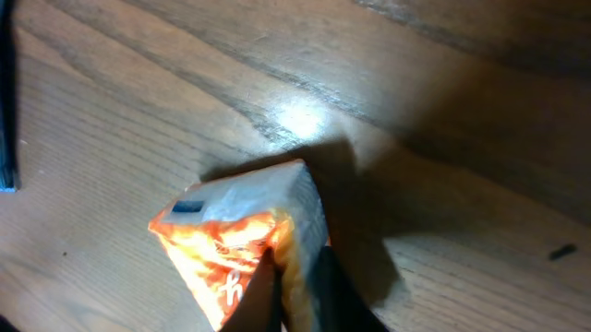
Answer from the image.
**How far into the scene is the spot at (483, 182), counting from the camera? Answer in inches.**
2.9

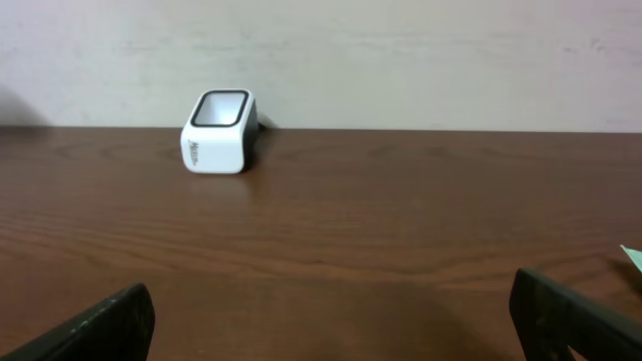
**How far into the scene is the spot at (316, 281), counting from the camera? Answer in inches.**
12.7

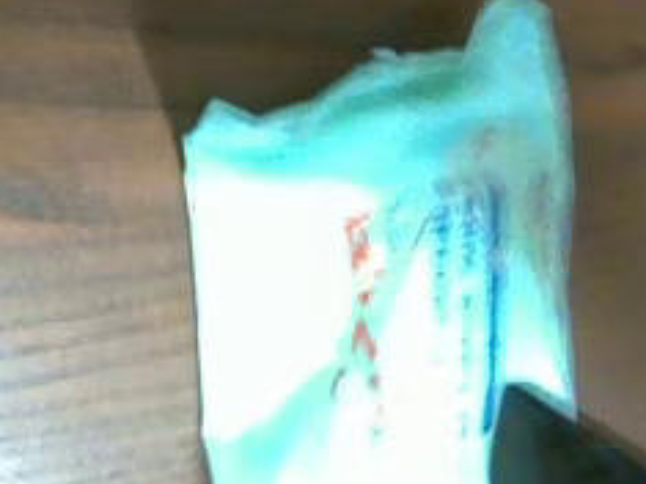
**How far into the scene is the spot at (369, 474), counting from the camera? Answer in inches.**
6.8

